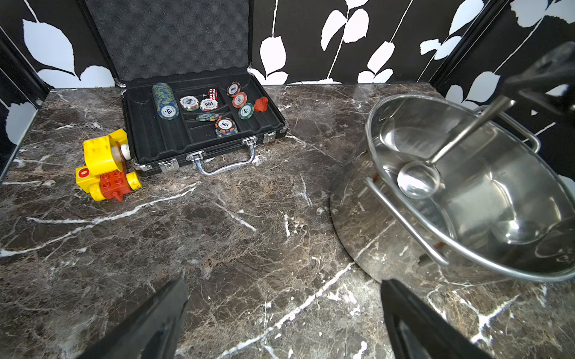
Query: Is the target, the black case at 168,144, left or right of where the fingers are?
Result: Left
Query: Based on this wrist cam shot, is the thin handle at 380,196 left of where the TCP is now? Reply YES or NO.
Result: NO
Query: Along the gripper's pointing direction, how far is the fingertip plane from the black case? Roughly is fine.
Result: 30 centimeters
